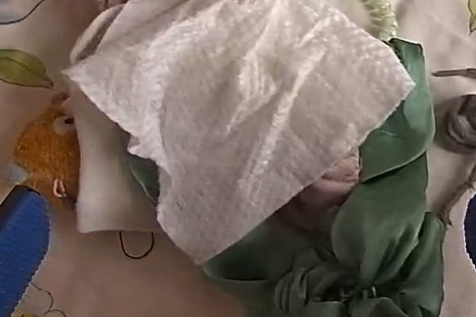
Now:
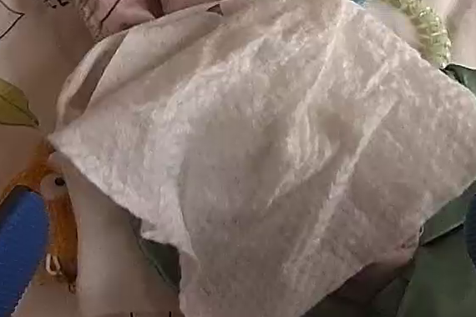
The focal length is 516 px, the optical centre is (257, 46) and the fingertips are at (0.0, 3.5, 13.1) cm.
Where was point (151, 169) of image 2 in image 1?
[137, 95]
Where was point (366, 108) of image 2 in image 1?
[301, 56]
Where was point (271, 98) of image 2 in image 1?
[228, 46]
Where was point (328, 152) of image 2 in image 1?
[272, 89]
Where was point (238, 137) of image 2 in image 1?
[204, 76]
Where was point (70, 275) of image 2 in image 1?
[73, 197]
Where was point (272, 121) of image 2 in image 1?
[229, 63]
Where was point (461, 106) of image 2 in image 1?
[379, 56]
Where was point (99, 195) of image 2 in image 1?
[98, 115]
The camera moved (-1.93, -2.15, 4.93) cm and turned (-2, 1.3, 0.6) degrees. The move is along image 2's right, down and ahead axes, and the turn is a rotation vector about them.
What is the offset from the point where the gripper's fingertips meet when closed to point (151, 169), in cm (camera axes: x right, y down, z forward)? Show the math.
In image 1: (137, 95)
Lens distortion: small
Corrected for the turn = (137, 95) rotated by (2, -1.3, -0.6) degrees = (125, 78)
Shift in y = 78 − 169 = -91 px
Pixels from centre = 78 − 46 = 32 px
Depth = (focal length × move down − pixels from centre × move ahead) ÷ shift = (516 × (-2.15) − 32 × 4.93) ÷ (-91) = (-1109.4 − 157.76) ÷ (-91) = -1267.16 ÷ (-91) = 13.9 cm
Right of the camera ≈ -3.0 cm
Down from the camera ≈ 3.5 cm
From the fingertips = (right, down, depth) − fingertips = (-3.0, 3.5, 13.9) − (0.0, 3.5, 13.1) = (-3.0, 0.0, 0.8) cm
Is that point where the fingertips would close? maybe
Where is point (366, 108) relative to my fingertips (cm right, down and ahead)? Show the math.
In image 1: (301, 56)
Lens distortion: small
Corrected for the turn = (301, 56) rotated by (2, -1.3, -0.6) degrees = (289, 38)
Shift in x = 289 − 366 = -77 px
Pixels from centre = 289 − 257 = 32 px
Depth = (focal length × move right − pixels from centre × move ahead) ÷ shift = (516 × (-1.93) − 32 × 4.93) ÷ (-77) = (-995.88 − 157.76) ÷ (-77) = -1153.64 ÷ (-77) = 15.0 cm
Right of the camera = (x − centre x) × depth ÷ focal length = (366 − 257) × 15.0 ÷ 516 = 3.2 cm
Down from the camera = (y − centre y) × depth ÷ focal length = (108 − 46) × 15.0 ÷ 516 = 1.8 cm
From the fingertips = (right, down, depth) − fingertips = (3.2, 1.8, 15.0) − (0.0, 3.5, 13.1) = (3.2, -1.7, 1.9) cm
Is that point where the fingertips would close? no
